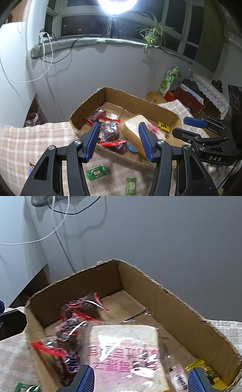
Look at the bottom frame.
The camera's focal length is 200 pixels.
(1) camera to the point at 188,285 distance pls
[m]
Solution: 0.683
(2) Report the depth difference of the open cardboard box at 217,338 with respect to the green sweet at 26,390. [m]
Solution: -0.042
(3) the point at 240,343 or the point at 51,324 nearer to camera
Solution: point at 240,343
